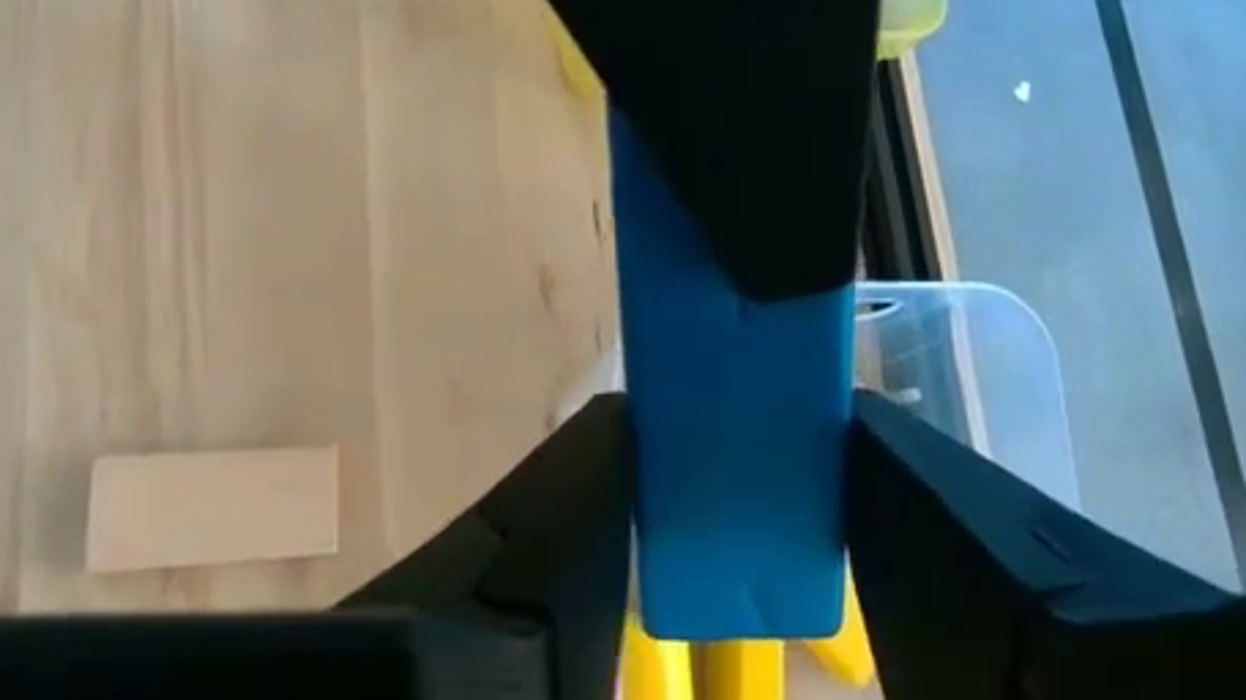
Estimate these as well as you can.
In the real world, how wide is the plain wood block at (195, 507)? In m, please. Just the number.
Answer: 0.029
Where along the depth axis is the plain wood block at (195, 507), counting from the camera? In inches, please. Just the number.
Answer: 9.2
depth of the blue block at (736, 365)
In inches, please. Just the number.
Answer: 3.6
